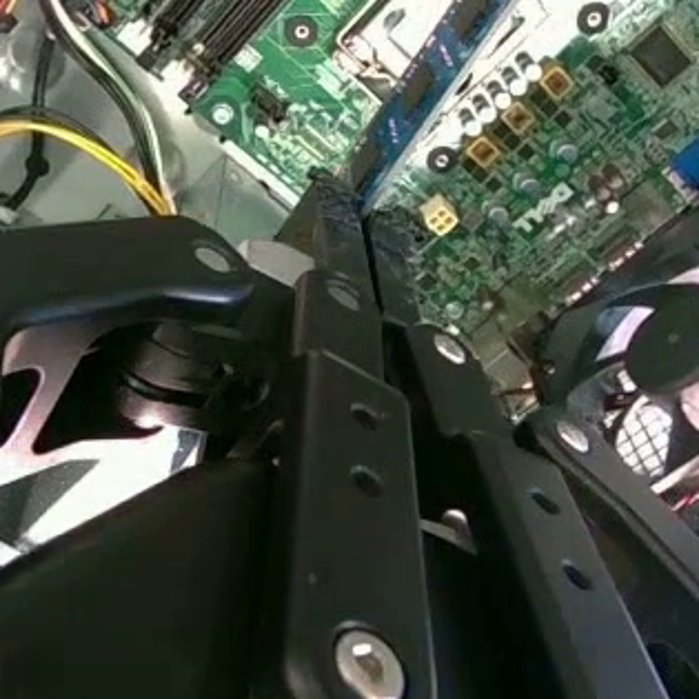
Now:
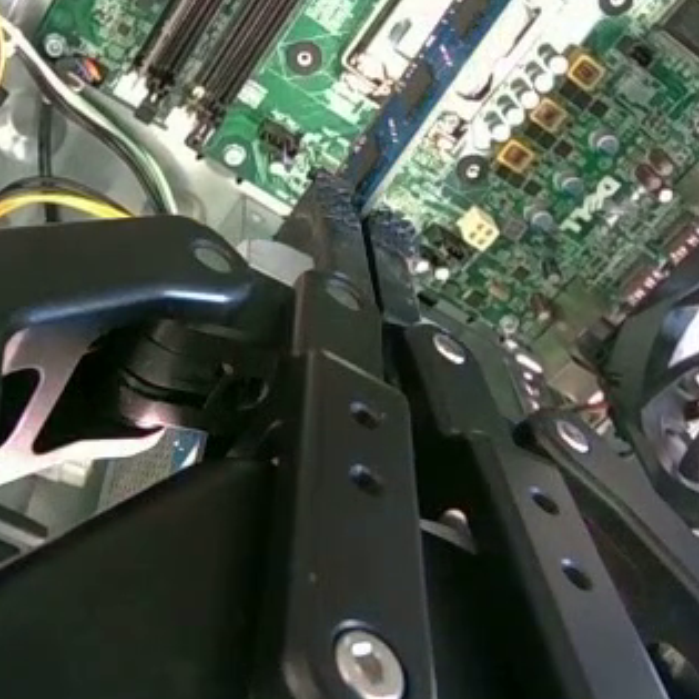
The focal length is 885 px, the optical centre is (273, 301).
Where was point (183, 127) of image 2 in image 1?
[178, 80]
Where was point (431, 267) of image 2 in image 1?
hidden
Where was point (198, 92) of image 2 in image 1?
[198, 48]
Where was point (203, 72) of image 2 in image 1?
[205, 30]
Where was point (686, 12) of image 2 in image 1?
[653, 42]
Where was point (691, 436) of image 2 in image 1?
[607, 424]
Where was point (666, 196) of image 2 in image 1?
[613, 208]
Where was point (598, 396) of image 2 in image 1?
[528, 382]
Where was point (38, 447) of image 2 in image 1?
on the gripper
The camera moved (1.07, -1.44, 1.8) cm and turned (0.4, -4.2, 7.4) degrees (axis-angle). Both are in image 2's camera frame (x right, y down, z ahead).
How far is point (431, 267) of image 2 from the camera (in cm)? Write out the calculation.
Same point in image 1: hidden, so can't triangulate
Depth ≈ 34.4 cm
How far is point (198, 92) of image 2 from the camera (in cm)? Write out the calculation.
Same point in image 1: (198, 48)
Lens distortion: small
With the camera's turn undone = (198, 48) rotated by (-0.4, 4.2, -7.4) degrees = (232, 63)
Shift in x = 232 − 198 = 34 px
Pixels from centre = 232 − 273 = -41 px
Depth = (focal length × move right − pixels from centre × move ahead) ÷ shift = (885 × 1.07 − (-41) × 1.8) ÷ 34 = (946.95 − (-73.8)) ÷ 34 = 1020.75 ÷ 34 = 30.0 cm
